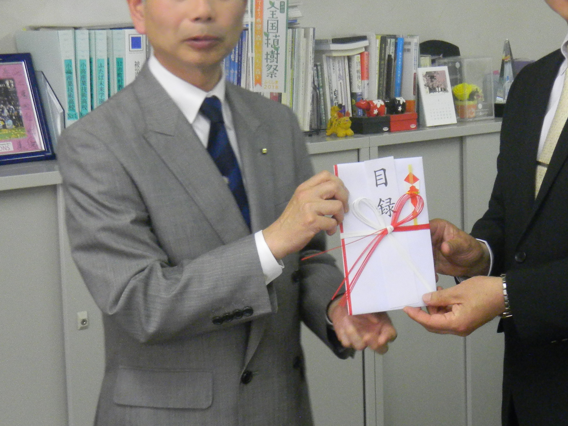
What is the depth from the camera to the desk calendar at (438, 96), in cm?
359.4
